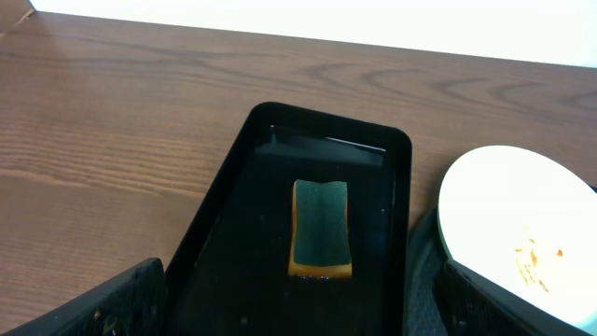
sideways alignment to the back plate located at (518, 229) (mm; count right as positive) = +217
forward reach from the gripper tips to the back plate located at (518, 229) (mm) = 173
